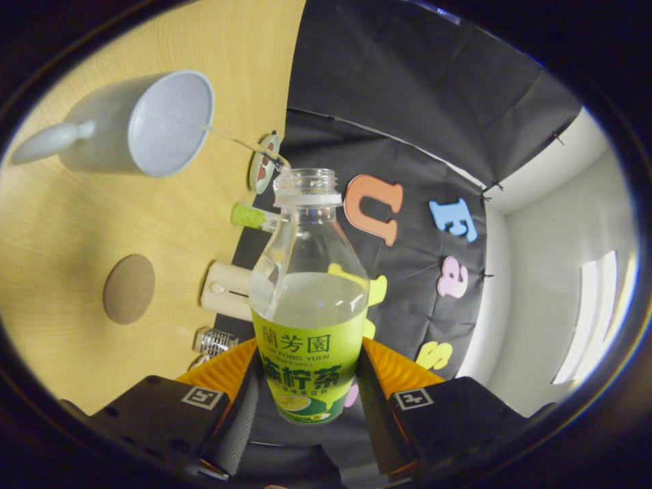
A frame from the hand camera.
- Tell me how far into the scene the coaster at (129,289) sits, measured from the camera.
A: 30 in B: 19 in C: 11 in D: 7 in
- D
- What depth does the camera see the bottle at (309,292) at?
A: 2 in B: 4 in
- B
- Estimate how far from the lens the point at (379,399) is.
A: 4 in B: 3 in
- B
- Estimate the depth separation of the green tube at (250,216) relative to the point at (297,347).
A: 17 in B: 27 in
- A
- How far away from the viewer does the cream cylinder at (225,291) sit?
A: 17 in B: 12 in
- A
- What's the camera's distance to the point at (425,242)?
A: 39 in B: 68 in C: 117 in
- A
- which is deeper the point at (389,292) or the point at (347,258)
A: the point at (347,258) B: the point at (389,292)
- B
